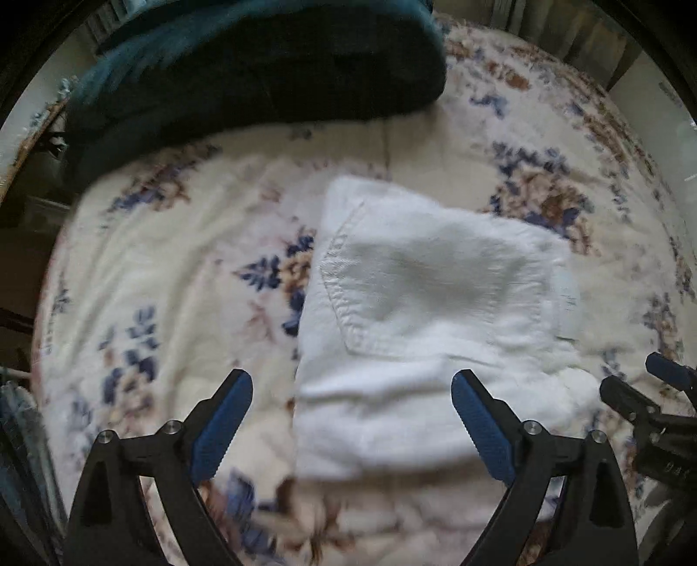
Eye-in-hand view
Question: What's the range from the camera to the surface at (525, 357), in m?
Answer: The depth is 0.181 metres.

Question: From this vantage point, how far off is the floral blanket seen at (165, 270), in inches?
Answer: That's 10.1 inches.

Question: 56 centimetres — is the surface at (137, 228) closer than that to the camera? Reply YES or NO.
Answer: YES.

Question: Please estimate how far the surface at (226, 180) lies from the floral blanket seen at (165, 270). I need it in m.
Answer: Estimated: 0.160 metres.

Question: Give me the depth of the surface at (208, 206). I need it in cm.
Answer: 30.8 centimetres from the camera.

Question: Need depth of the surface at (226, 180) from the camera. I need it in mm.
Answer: I'd estimate 332 millimetres.

